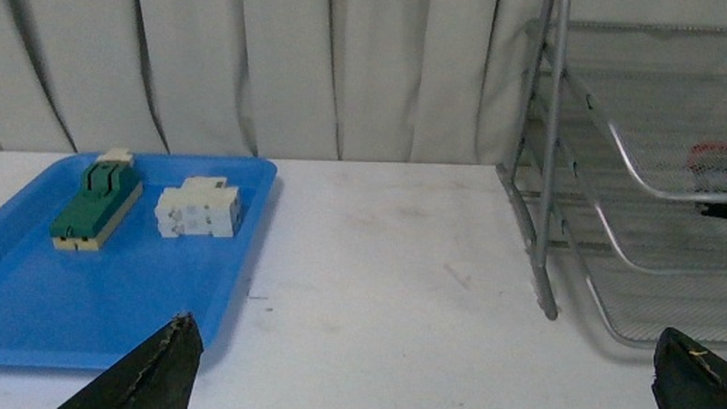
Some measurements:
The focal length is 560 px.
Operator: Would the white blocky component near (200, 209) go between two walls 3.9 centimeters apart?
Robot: No
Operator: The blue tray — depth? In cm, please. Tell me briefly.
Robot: I'd say 49.7 centimeters.
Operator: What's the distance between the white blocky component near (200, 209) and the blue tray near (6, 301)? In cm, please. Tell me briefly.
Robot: Around 18.9 centimeters, point to point.
